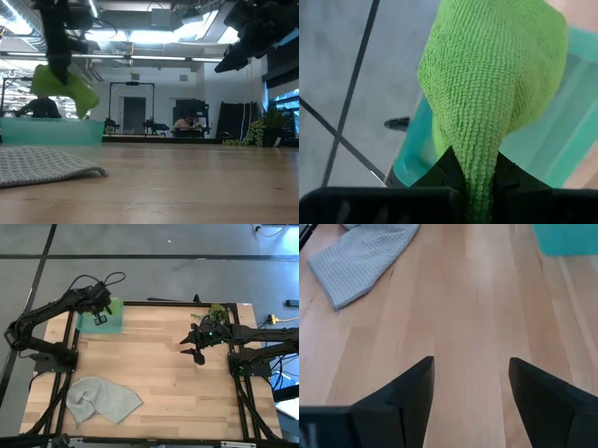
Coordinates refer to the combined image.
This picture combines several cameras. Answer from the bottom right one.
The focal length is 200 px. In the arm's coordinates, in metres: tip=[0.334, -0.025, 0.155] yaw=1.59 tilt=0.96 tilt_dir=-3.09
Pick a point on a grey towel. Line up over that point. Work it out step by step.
Grey towel: pixel (362, 258)
Going straight down, the gripper lands at: (466, 428)
Offset right in the picture ≈ -0.201 m
Offset up in the picture ≈ 0.322 m
Picture right, in the arm's axes = (cos(yaw), sin(yaw)) = (cos(1.59), sin(1.59)) = (-0.019, 1.000)
Picture up, in the arm's axes = (-sin(yaw), cos(yaw)) = (-1.000, -0.019)
Move = offset right * picture right + offset up * picture up = -0.201 * (-0.019, 1.000) + 0.322 * (-1.000, -0.019) = (-0.318, -0.207) m
Target = tip + move = (0.334, -0.025) + (-0.318, -0.207) = (0.016, -0.232) m
Length of the move = sqrt((-0.318)^2 + (-0.207)^2) = 0.379 m
Lined up before moving (within 0.02 m)? 0.379 >= 0.02, so no
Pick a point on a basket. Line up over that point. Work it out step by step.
Basket: pixel (589, 238)
Going straight down, the gripper lands at: (466, 428)
Offset right in the picture ≈ 0.232 m
Offset up in the picture ≈ 0.300 m
Picture right, in the arm's axes = (cos(yaw), sin(yaw)) = (cos(1.59), sin(1.59)) = (-0.019, 1.000)
Picture up, in the arm's axes = (-sin(yaw), cos(yaw)) = (-1.000, -0.019)
Move = offset right * picture right + offset up * picture up = 0.232 * (-0.019, 1.000) + 0.300 * (-1.000, -0.019) = (-0.304, 0.226) m
Target = tip + move = (0.334, -0.025) + (-0.304, 0.226) = (0.030, 0.201) m
Length of the move = sqrt((-0.304)^2 + 0.226^2) = 0.379 m
Lined up before moving (within 0.02 m)? 0.379 >= 0.02, so no
